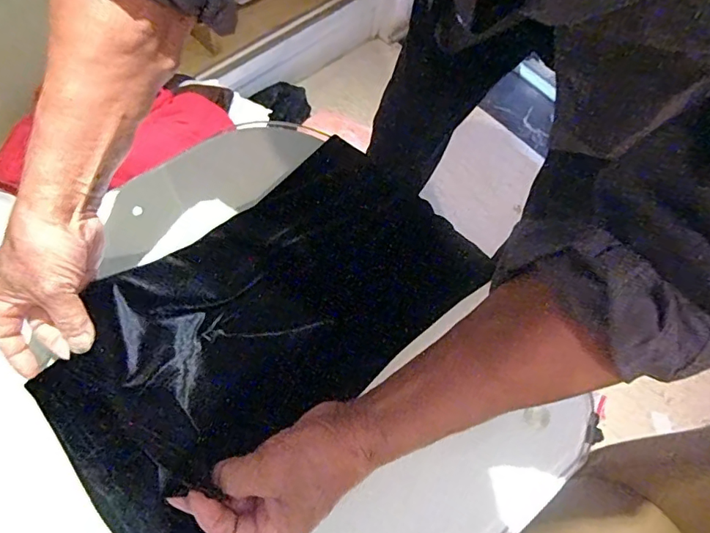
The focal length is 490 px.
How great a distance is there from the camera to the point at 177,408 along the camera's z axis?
1.439 feet

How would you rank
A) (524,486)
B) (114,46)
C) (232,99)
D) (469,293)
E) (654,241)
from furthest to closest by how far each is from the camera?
(232,99) → (469,293) → (524,486) → (114,46) → (654,241)

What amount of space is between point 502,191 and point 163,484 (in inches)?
41.41

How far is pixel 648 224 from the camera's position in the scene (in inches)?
10.34

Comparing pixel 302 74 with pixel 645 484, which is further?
pixel 302 74

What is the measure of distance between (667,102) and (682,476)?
447 mm

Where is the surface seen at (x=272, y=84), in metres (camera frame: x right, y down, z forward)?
(-0.207, -0.445, 1.213)

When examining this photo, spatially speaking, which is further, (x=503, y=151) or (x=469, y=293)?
(x=503, y=151)

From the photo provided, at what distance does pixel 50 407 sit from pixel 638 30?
20.75 inches

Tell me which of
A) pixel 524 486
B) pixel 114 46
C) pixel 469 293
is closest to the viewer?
pixel 114 46

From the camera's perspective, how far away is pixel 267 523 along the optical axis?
33.2cm

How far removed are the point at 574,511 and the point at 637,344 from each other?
42.6 cm

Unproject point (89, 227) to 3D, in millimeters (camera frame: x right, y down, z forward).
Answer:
(-215, -31, 386)

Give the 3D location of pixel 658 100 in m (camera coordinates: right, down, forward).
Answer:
(0.151, -0.083, 0.260)

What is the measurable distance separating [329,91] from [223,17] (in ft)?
3.177

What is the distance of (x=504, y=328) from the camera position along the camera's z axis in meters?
0.311

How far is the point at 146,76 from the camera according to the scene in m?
0.369

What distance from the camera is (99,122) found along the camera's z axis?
0.360 meters

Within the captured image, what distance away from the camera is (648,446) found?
0.557 m

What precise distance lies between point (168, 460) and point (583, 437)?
386 mm

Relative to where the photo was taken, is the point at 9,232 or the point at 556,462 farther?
the point at 556,462

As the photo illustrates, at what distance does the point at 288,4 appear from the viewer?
118.1 centimetres

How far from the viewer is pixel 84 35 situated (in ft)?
1.099
